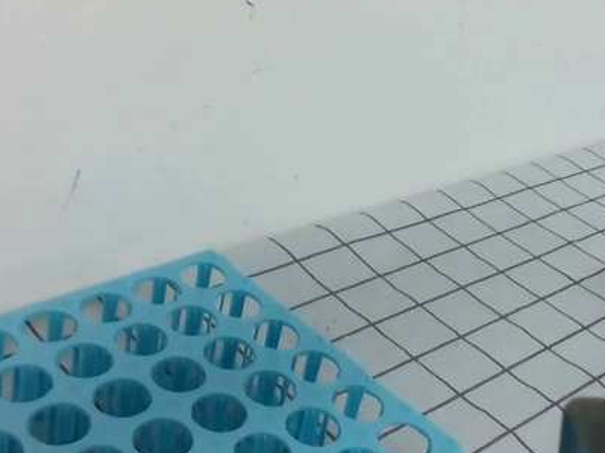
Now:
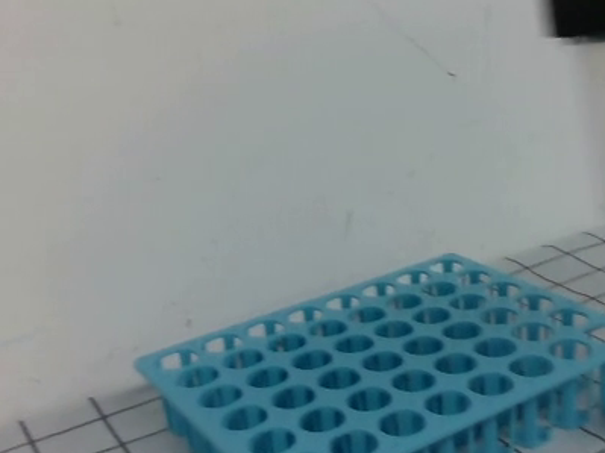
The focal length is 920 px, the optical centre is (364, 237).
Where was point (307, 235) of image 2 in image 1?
[10, 210]
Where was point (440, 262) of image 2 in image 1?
[194, 266]
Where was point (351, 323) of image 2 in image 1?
[59, 376]
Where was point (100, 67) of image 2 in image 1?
out of view
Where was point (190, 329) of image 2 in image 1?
out of view
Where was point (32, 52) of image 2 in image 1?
out of view
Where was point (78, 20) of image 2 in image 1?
out of view
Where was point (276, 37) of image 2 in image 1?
out of view
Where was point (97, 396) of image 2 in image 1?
out of view
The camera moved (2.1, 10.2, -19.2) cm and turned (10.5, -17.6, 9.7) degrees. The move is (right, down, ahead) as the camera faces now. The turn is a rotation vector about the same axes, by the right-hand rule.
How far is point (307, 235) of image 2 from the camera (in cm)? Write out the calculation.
In image 1: (10, 210)
Lens distortion: small
Without the rotation = (10, 210) rotated by (-10.5, 17.6, -9.7) degrees = (319, 411)
Disparity in y = 411 - 235 = 176 px
Pixels from centre = 411 - 237 = 174 px
Depth = (focal length × move down - pixels from centre × move ahead) / disparity = (920 × 10.2 - 174 × (-19.2)) / 176 = (9384 - (-3340.8)) / 176 = 12724.8 / 176 = 72.3 cm
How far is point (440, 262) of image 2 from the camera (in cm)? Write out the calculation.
In image 1: (194, 266)
Lens distortion: small
Without the rotation = (194, 266) rotated by (-10.5, 17.6, -9.7) degrees = (500, 442)
Disparity in y = 442 - 262 = 180 px
Pixels from centre = 442 - 237 = 205 px
Depth = (focal length × move down - pixels from centre × move ahead) / disparity = (920 × 10.2 - 205 × (-19.2)) / 180 = (9384 - (-3936)) / 180 = 13320 / 180 = 74.0 cm
